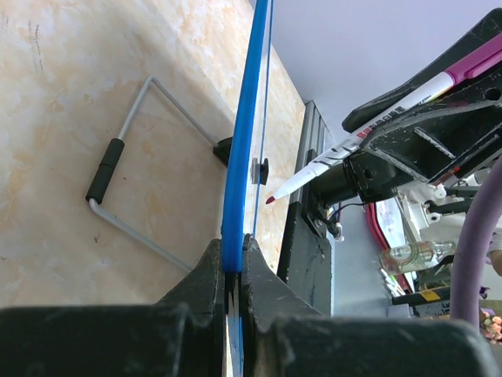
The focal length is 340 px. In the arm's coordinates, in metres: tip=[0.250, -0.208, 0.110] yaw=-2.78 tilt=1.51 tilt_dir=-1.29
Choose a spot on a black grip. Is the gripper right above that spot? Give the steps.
Black grip: at (98, 187)
Spot straight below the gripper: (100, 294)
Error right in the image: about -0.022 m
Error up in the image: about 0.064 m
Image right, in the arm's axes = (cos(yaw), sin(yaw)) = (cos(-2.78), sin(-2.78)) = (-0.935, -0.354)
Image up, in the arm's axes = (-sin(yaw), cos(yaw)) = (0.354, -0.935)
Move = error right * image right + error up * image up = -0.022 * (-0.935, -0.354) + 0.064 * (0.354, -0.935) = (0.043, -0.052) m
New position = tip + move = (0.250, -0.208) + (0.043, -0.052) = (0.293, -0.260) m
Distance to move = sqrt(0.043^2 + (-0.052)^2) = 0.067 m
Lined up (within 0.02 m)? 0.067 >= 0.02, so no
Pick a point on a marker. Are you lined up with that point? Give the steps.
Marker: at (480, 60)
Spot straight below the gripper: (100, 294)
Error right in the image: about 0.069 m
Error up in the image: about 0.106 m
Image right, in the arm's axes = (cos(yaw), sin(yaw)) = (cos(-2.78), sin(-2.78)) = (-0.935, -0.354)
Image up, in the arm's axes = (-sin(yaw), cos(yaw)) = (0.354, -0.935)
Move = error right * image right + error up * image up = 0.069 * (-0.935, -0.354) + 0.106 * (0.354, -0.935) = (-0.027, -0.124) m
New position = tip + move = (0.250, -0.208) + (-0.027, -0.124) = (0.223, -0.332) m
Distance to move = sqrt((-0.027)^2 + (-0.124)^2) = 0.127 m
Lined up (within 0.02 m)? 0.127 >= 0.02, so no
